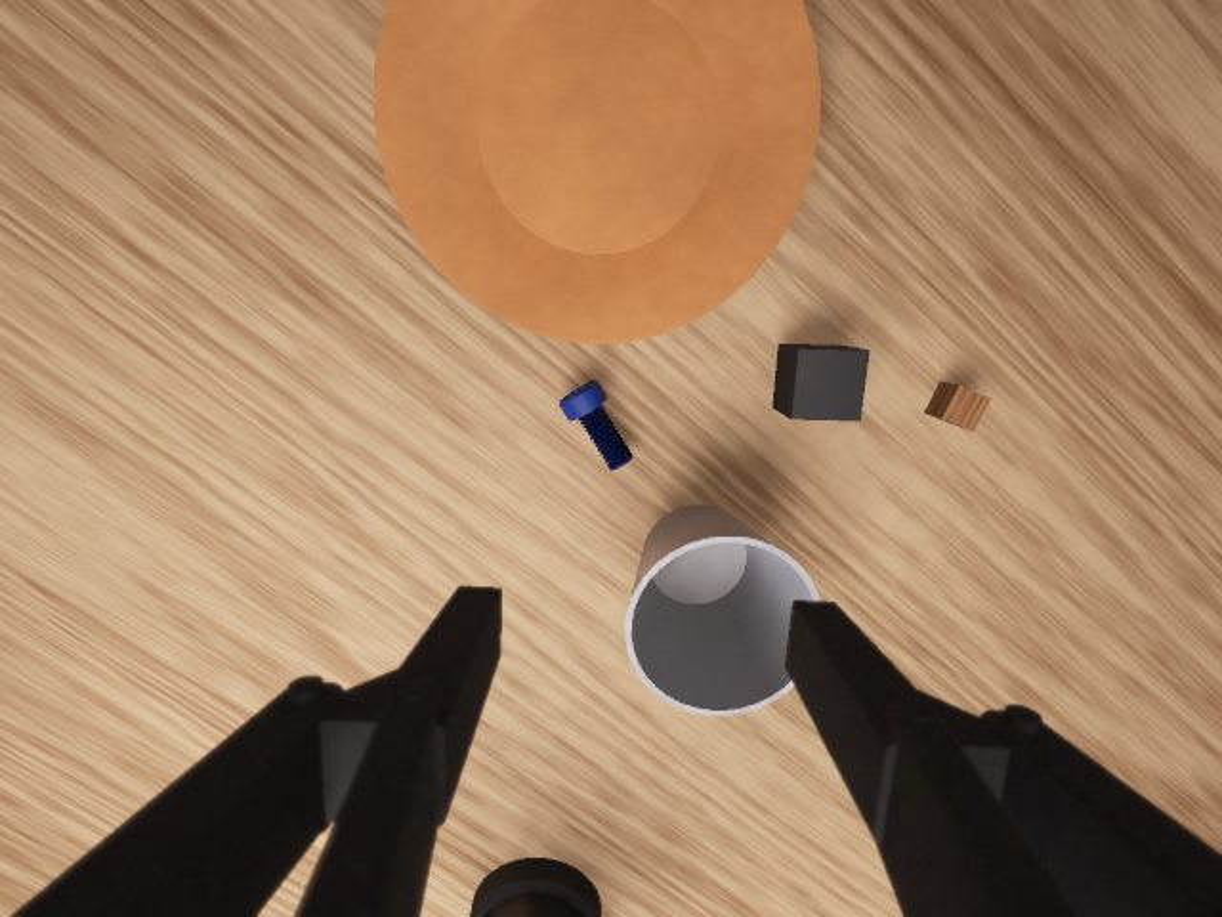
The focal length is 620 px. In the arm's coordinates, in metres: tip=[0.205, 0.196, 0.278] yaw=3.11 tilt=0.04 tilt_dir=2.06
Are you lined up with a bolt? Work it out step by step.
Bolt: pixel (596, 423)
Spot straight below the gripper: (617, 425)
Error right in the picture ≈ -0.011 m
Error up in the picture ≈ 0.004 m
Picture right, in the arm's axes = (cos(yaw), sin(yaw)) = (cos(3.11), sin(3.11)) = (-1.000, 0.032)
Picture up, in the arm's axes = (-sin(yaw), cos(yaw)) = (-0.032, -1.000)
Move = error right * picture right + error up * picture up = -0.011 * (-1.000, 0.032) + 0.004 * (-0.032, -1.000) = (0.011, -0.004) m
Goal = tip + move = (0.205, 0.196) + (0.011, -0.004) = (0.216, 0.192) m
Distance to move = sqrt(0.011^2 + (-0.004)^2) = 0.012 m
Lined up (within 0.02 m)? 0.012 < 0.02, so yes
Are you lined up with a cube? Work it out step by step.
Cube: pixel (820, 381)
Spot straight below the gripper: (617, 425)
Error right in the picture ≈ 0.099 m
Error up in the picture ≈ 0.034 m
Picture right, in the arm's axes = (cos(yaw), sin(yaw)) = (cos(3.11), sin(3.11)) = (-1.000, 0.032)
Picture up, in the arm's axes = (-sin(yaw), cos(yaw)) = (-0.032, -1.000)
Move = error right * picture right + error up * picture up = 0.099 * (-1.000, 0.032) + 0.034 * (-0.032, -1.000) = (-0.100, -0.031) m
Goal = tip + move = (0.205, 0.196) + (-0.100, -0.031) = (0.105, 0.165) m
Distance to move = sqrt((-0.100)^2 + (-0.031)^2) = 0.105 m
Lined up (within 0.02 m)? 0.105 >= 0.02, so no
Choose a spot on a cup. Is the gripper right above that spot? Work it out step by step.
Cup: pixel (713, 614)
Spot straight below the gripper: (617, 425)
Error right in the picture ≈ 0.061 m
Error up in the picture ≈ -0.106 m
Picture right, in the arm's axes = (cos(yaw), sin(yaw)) = (cos(3.11), sin(3.11)) = (-1.000, 0.032)
Picture up, in the arm's axes = (-sin(yaw), cos(yaw)) = (-0.032, -1.000)
Move = error right * picture right + error up * picture up = 0.061 * (-1.000, 0.032) + (-0.106) * (-0.032, -1.000) = (-0.058, 0.108) m
Goal = tip + move = (0.205, 0.196) + (-0.058, 0.108) = (0.147, 0.304) m
Distance to move = sqrt((-0.058)^2 + 0.108^2) = 0.123 m
Lined up (within 0.02 m)? 0.123 >= 0.02, so no
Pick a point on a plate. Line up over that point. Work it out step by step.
Plate: pixel (596, 151)
Spot straight below the gripper: (617, 425)
Error right in the picture ≈ -0.017 m
Error up in the picture ≈ 0.140 m
Picture right, in the arm's axes = (cos(yaw), sin(yaw)) = (cos(3.11), sin(3.11)) = (-1.000, 0.032)
Picture up, in the arm's axes = (-sin(yaw), cos(yaw)) = (-0.032, -1.000)
Move = error right * picture right + error up * picture up = -0.017 * (-1.000, 0.032) + 0.140 * (-0.032, -1.000) = (0.013, -0.141) m
Goal = tip + move = (0.205, 0.196) + (0.013, -0.141) = (0.218, 0.055) m
Distance to move = sqrt(0.013^2 + (-0.141)^2) = 0.142 m
Lined up before the move (within 0.02 m)? 0.142 >= 0.02, so no
